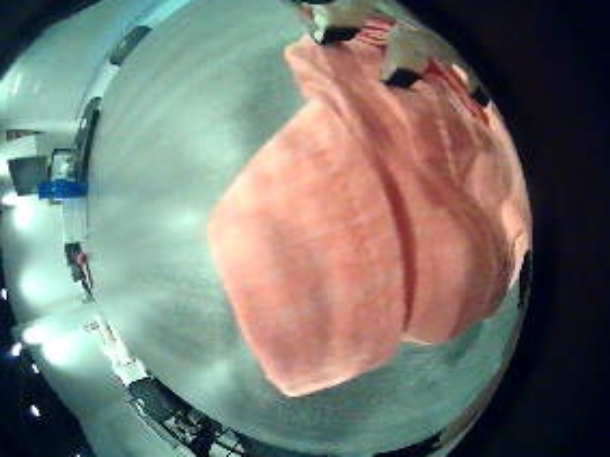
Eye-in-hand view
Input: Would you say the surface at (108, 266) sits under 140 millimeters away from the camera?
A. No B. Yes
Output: A
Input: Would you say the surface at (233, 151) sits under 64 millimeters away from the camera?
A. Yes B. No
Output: B
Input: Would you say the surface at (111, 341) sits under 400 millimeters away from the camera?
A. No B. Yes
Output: A
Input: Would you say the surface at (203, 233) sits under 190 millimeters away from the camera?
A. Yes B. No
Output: A
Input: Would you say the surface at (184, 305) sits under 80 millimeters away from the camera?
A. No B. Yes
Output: A
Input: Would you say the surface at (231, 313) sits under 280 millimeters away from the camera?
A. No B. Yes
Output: B
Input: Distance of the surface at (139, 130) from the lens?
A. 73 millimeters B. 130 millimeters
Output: B
